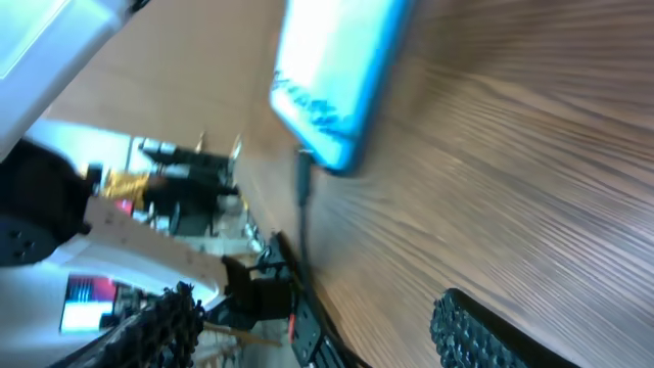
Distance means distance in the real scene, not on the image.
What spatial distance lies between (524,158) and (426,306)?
0.173m

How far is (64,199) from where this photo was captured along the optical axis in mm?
289

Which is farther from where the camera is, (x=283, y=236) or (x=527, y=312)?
(x=283, y=236)

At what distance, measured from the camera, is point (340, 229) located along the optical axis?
48.7cm

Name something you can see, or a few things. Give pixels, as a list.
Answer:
- phone [337, 72]

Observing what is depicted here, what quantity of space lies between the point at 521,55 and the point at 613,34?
0.064 metres

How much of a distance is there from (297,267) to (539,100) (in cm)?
43.2

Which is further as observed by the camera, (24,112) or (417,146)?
(417,146)

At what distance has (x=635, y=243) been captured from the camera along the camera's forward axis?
0.697 ft

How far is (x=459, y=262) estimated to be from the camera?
31.7cm

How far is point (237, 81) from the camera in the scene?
35.68 inches

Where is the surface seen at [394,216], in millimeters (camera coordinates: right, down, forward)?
(85, 40, 398)

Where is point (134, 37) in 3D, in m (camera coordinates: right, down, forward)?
(-0.448, -0.343, 0.776)

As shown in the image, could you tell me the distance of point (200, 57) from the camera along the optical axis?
85.1 centimetres

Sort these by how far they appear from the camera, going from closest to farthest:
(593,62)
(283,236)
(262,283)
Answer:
(593,62)
(262,283)
(283,236)

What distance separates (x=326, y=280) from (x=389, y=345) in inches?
5.80

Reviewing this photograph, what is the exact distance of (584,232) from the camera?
23.6cm

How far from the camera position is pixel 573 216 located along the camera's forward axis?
243 mm
